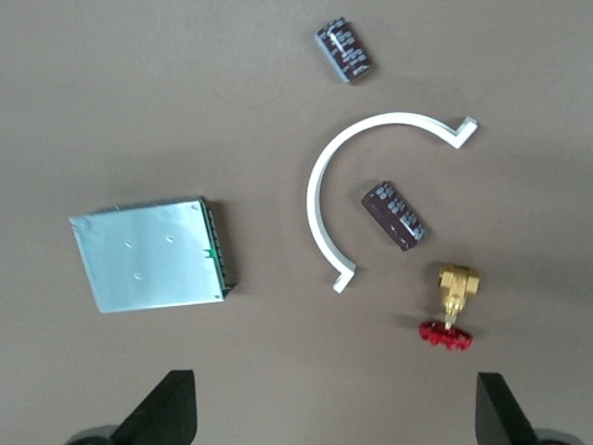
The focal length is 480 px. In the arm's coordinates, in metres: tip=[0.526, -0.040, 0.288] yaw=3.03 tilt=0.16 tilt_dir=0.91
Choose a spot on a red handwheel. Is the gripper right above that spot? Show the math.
Red handwheel: pixel (445, 337)
Where the gripper would land: (379, 219)
Gap right in the image ≈ 0.060 m
Gap up in the image ≈ -0.108 m
Image right, in the arm's axes = (cos(yaw), sin(yaw)) = (cos(3.03), sin(3.03)) = (-0.994, 0.111)
Image up, in the arm's axes = (-sin(yaw), cos(yaw)) = (-0.111, -0.994)
Move = gap right × image right + gap up × image up = 0.060 × (-0.994, 0.111) + (-0.108) × (-0.111, -0.994) = (-0.048, 0.114) m
Goal = tip + move = (0.526, -0.040) + (-0.048, 0.114) = (0.478, 0.074) m
Length of the move = √((-0.048)² + 0.114²) = 0.124 m
Lined up (within 0.02 m)? 0.124 ≥ 0.02, so no
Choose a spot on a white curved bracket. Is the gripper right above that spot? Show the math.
White curved bracket: pixel (316, 185)
Where the gripper would land: (379, 219)
Gap right in the image ≈ -0.057 m
Gap up in the image ≈ 0.030 m
Image right, in the arm's axes = (cos(yaw), sin(yaw)) = (cos(3.03), sin(3.03)) = (-0.994, 0.111)
Image up, in the arm's axes = (-sin(yaw), cos(yaw)) = (-0.111, -0.994)
Move = gap right × image right + gap up × image up = -0.057 × (-0.994, 0.111) + 0.030 × (-0.111, -0.994) = (0.053, -0.036) m
Goal = tip + move = (0.526, -0.040) + (0.053, -0.036) = (0.579, -0.076) m
Length of the move = √(0.053² + (-0.036)²) = 0.064 m
Lined up (within 0.02 m)? 0.064 ≥ 0.02, so no
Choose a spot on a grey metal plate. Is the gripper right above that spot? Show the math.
Grey metal plate: pixel (153, 255)
Where the gripper would land: (379, 219)
Gap right in the image ≈ -0.212 m
Gap up in the image ≈ -0.033 m
Image right, in the arm's axes = (cos(yaw), sin(yaw)) = (cos(3.03), sin(3.03)) = (-0.994, 0.111)
Image up, in the arm's axes = (-sin(yaw), cos(yaw)) = (-0.111, -0.994)
Move = gap right × image right + gap up × image up = -0.212 × (-0.994, 0.111) + (-0.033) × (-0.111, -0.994) = (0.214, 0.009) m
Goal = tip + move = (0.526, -0.040) + (0.214, 0.009) = (0.740, -0.031) m
Length of the move = √(0.214² + 0.009²) = 0.214 m
Lined up (within 0.02 m)? 0.214 ≥ 0.02, so no
